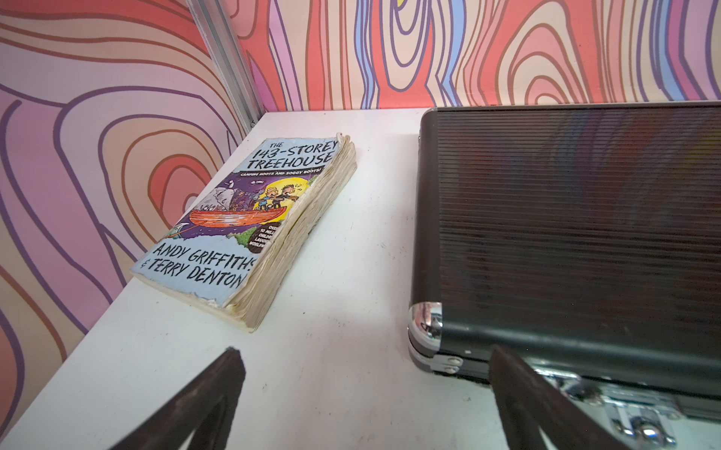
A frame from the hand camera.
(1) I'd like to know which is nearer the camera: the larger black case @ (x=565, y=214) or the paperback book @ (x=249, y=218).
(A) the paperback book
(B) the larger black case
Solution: B
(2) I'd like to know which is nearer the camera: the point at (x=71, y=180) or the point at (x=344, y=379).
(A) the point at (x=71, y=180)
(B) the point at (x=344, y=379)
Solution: B
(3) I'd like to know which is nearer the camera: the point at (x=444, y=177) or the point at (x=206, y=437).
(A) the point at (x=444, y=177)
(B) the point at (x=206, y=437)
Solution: B
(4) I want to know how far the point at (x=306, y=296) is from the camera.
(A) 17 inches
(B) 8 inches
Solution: B
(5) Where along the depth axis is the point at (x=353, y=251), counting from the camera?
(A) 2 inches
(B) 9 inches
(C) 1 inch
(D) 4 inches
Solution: B
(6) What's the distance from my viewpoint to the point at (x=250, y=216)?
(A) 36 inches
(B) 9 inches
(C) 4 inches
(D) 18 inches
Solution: B
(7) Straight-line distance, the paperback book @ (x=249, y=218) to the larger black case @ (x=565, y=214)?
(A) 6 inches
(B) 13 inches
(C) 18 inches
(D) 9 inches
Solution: D
